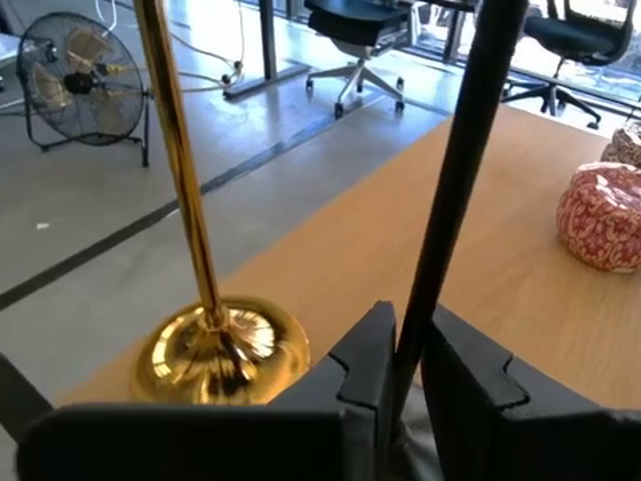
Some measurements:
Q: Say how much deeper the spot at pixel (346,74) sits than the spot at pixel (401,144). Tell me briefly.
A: By about 413 millimetres.
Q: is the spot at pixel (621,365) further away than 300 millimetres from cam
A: nope
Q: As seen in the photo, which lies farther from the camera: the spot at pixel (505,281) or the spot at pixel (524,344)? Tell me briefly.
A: Farther: the spot at pixel (505,281)
